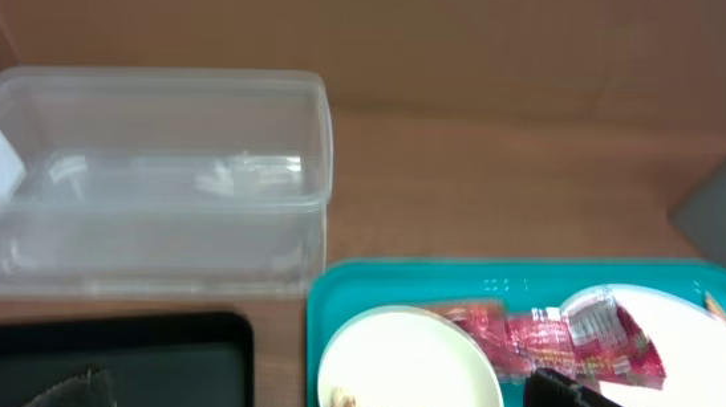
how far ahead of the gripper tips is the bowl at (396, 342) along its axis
18.1 centimeters
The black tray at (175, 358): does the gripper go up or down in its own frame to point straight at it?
down
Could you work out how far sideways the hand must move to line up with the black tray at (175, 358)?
11.2 centimeters to the left
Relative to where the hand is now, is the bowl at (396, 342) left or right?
right
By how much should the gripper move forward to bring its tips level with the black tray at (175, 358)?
18.7 centimeters
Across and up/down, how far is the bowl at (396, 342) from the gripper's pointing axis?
5.7 centimeters to the right; 14.3 centimeters down
